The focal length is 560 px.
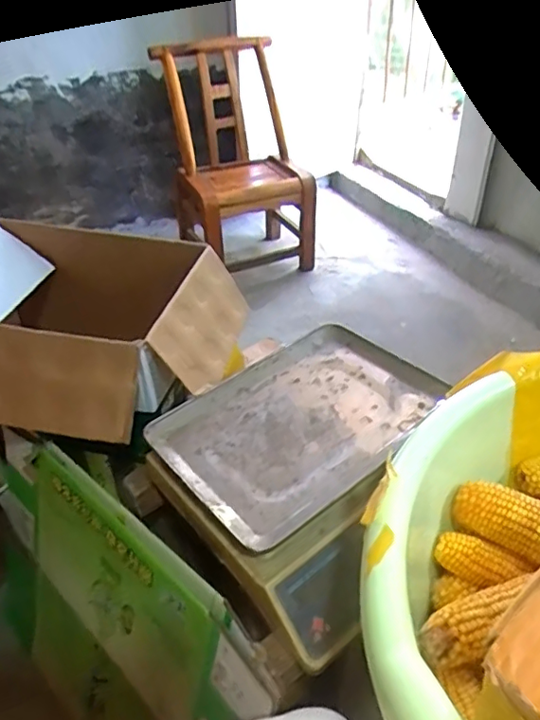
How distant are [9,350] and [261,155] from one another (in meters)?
1.24

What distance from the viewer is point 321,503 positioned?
1.904 ft

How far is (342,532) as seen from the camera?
58.2cm

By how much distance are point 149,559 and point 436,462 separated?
0.34 m

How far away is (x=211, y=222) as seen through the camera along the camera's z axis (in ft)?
5.05

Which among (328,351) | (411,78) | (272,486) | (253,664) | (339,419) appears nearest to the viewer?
(253,664)

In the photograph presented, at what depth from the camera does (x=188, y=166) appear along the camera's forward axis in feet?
5.04

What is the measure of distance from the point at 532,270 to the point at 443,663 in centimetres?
144.4

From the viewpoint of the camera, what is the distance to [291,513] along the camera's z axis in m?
0.57

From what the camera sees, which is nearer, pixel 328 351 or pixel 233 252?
pixel 328 351

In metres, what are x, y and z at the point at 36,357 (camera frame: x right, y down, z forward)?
(-0.286, -0.003, 0.683)

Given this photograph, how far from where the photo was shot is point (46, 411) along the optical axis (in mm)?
683

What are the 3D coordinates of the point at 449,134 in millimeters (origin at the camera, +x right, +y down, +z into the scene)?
(824, -1037, 2560)

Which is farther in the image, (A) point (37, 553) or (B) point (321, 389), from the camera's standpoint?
(A) point (37, 553)

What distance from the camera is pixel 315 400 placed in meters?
0.70

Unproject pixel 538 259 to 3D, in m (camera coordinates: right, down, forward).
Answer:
(0.810, -0.304, 1.681)

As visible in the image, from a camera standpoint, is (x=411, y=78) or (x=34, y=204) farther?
(x=411, y=78)

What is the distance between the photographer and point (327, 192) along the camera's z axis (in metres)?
2.22

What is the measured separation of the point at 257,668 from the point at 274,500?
15.9 cm

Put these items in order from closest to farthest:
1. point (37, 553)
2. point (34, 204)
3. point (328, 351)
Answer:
1. point (328, 351)
2. point (37, 553)
3. point (34, 204)

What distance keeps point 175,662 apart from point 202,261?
1.707 feet

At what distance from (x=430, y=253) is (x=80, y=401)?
1491 mm
